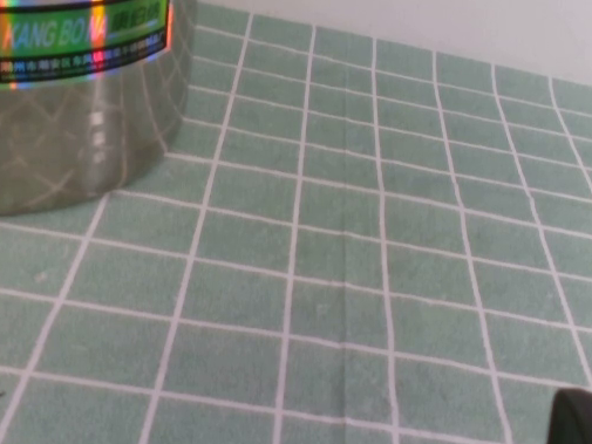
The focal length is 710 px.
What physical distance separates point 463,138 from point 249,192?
171mm

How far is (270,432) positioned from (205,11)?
35.7cm

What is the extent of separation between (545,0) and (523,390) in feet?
1.14

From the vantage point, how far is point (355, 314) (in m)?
0.33

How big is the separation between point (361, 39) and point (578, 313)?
285mm

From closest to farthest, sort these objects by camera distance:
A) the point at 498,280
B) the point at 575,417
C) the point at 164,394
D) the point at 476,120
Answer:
the point at 575,417 < the point at 164,394 < the point at 498,280 < the point at 476,120

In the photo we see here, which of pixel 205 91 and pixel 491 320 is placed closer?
pixel 491 320

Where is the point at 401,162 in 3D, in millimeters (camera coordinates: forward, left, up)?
(437, -65, 37)

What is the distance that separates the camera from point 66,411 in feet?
0.85

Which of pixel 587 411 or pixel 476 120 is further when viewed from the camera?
pixel 476 120

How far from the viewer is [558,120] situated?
0.53m

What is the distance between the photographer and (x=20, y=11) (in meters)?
0.27

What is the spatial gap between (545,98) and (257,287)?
328mm

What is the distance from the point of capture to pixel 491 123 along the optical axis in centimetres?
50.0

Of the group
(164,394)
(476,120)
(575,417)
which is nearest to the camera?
(575,417)

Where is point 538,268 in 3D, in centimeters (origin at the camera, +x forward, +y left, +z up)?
(38.5, -13.3, -2.6)

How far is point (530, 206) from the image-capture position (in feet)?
1.41

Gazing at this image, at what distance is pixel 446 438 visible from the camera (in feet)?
0.94

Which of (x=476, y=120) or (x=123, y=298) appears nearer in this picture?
(x=123, y=298)

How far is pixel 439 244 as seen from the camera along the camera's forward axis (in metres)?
0.38

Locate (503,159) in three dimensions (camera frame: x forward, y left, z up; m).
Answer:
(0.466, -0.136, 0.041)

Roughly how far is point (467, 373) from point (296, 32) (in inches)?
12.44

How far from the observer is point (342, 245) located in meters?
0.36
